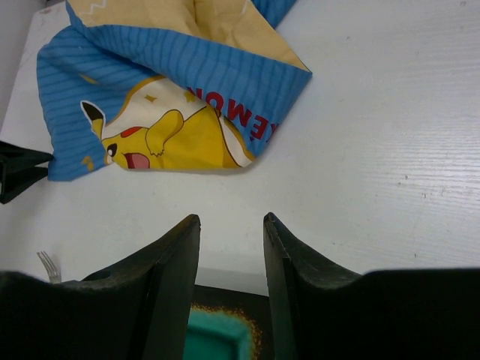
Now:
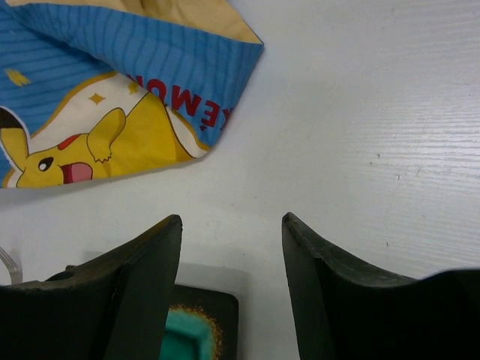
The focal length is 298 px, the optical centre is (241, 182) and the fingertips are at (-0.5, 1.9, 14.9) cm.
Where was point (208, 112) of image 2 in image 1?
[257, 125]
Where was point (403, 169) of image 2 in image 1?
[429, 189]
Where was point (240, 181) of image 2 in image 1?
[281, 192]
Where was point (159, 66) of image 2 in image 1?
[218, 82]
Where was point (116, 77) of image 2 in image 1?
[166, 82]
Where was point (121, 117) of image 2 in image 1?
[179, 120]
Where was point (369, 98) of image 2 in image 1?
[398, 127]
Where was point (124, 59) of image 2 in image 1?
[187, 75]
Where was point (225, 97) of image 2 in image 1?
[274, 113]
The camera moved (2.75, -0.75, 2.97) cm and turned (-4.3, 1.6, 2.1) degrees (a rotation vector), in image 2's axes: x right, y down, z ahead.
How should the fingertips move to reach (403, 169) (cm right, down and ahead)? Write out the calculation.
Match in image 1: (429, 189)
Lens distortion: small
With the camera's turn undone = (429, 189) rotated by (4.3, -1.6, -2.1) degrees = (418, 160)
Disparity in x = 418 - 403 = 15 px
Pixels from centre = 418 - 241 = 177 px
Depth = (focal length · move right - pixels from centre · move ahead) / disparity = (298 · 2.75 - 177 · 2.97) / 15 = (819.5 - 525.69) / 15 = 293.81 / 15 = 19.6 cm
Right of the camera ≈ 10.8 cm
Down from the camera ≈ -0.8 cm
From the fingertips = (right, down, depth) - fingertips = (10.8, -0.8, 19.6) - (-0.5, 1.9, 14.9) = (11.3, -2.7, 4.7) cm
Is that point where the fingertips would close? no
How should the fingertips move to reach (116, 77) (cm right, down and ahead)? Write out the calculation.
Match in image 1: (166, 82)
Lens distortion: small
With the camera's turn undone = (166, 82) rotated by (4.3, -1.6, -2.1) degrees = (151, 59)
Disparity in x = 151 - 116 = 35 px
Pixels from centre = 151 - 241 = -90 px
Depth = (focal length · move right - pixels from centre · move ahead) / disparity = (298 · 2.75 - (-90) · 2.97) / 35 = (819.5 - (-267.3)) / 35 = 1086.8 / 35 = 31.1 cm
Right of the camera ≈ -13.2 cm
Down from the camera ≈ -11.0 cm
From the fingertips = (right, down, depth) - fingertips = (-13.2, -11.0, 31.1) - (-0.5, 1.9, 14.9) = (-12.7, -12.9, 16.2) cm
Is that point where the fingertips would close? no
